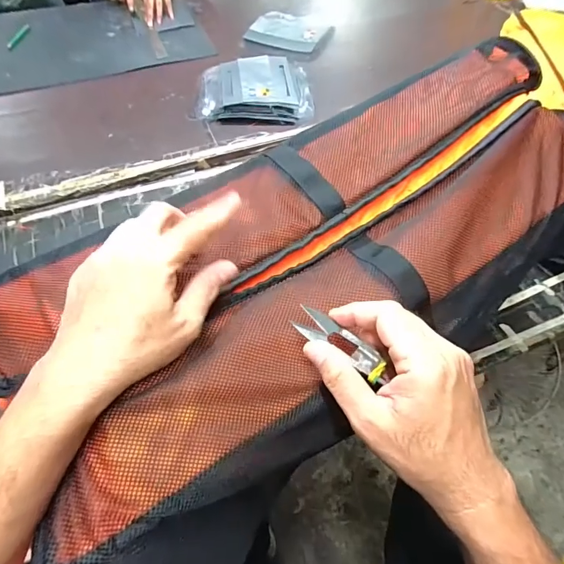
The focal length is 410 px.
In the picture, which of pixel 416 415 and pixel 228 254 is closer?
pixel 416 415

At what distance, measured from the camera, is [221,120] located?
0.946 meters

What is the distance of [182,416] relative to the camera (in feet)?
0.977

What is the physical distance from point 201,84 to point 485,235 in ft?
2.893

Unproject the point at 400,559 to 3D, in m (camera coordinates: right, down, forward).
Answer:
(0.164, 0.384, 0.570)

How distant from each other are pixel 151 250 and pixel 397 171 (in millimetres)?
255

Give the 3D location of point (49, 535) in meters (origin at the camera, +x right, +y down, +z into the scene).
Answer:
(-0.143, 0.156, 0.257)

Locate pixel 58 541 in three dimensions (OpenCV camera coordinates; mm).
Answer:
(-136, 159, 254)

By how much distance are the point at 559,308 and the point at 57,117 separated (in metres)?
1.134

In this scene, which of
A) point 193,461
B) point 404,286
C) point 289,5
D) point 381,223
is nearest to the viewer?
point 193,461

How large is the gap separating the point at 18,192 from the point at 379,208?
0.742 metres

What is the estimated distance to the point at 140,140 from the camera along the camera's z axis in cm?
91.7

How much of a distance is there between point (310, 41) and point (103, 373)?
3.977ft

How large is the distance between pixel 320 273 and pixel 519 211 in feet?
0.701

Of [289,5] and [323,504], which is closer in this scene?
[323,504]

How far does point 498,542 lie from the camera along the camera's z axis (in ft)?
0.824

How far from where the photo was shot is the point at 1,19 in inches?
49.28

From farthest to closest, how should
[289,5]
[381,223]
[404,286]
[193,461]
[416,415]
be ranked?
[289,5] → [381,223] → [404,286] → [193,461] → [416,415]

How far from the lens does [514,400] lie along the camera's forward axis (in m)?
1.302

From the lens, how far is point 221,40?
1173mm

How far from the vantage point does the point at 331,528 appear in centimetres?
112.5

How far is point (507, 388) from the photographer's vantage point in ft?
4.319

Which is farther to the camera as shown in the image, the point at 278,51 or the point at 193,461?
the point at 278,51
